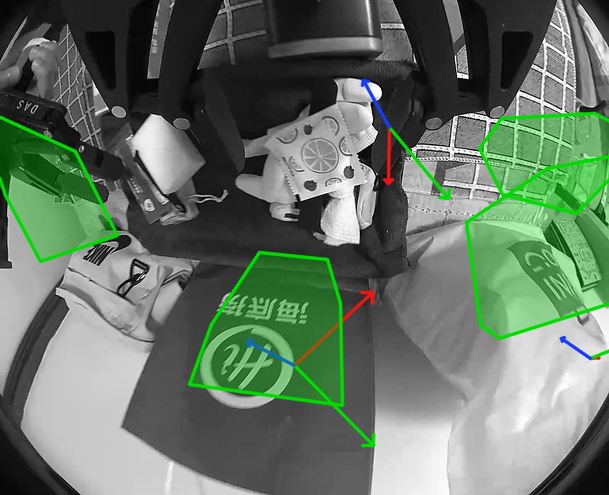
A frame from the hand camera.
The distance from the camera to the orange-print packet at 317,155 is 166 mm.
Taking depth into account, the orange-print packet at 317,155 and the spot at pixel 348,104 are 44 mm apart.
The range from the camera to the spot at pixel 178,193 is 230 mm.
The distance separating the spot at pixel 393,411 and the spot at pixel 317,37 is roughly 365 mm.
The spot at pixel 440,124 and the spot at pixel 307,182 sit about 122 mm from each other.
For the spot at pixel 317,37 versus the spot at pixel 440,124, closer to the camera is the spot at pixel 440,124.
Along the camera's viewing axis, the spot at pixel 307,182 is 182 mm out.
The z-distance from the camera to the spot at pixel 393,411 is 203 mm.
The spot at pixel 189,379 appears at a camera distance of 159 mm.
